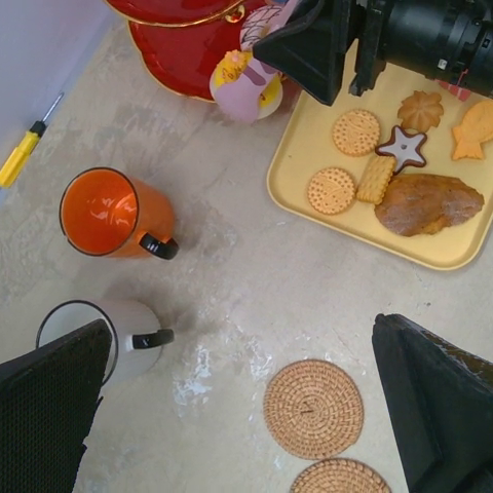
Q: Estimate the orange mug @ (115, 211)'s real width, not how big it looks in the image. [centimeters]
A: Looks like 11.1 centimeters.
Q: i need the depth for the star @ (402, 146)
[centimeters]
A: Close to 43.8 centimeters.
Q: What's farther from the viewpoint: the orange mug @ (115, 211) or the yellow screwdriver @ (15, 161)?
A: The yellow screwdriver is further.
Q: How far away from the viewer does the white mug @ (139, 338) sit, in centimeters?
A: The depth is 40.4 centimeters.
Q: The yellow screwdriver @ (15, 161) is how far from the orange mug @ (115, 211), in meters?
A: They're about 0.186 meters apart.
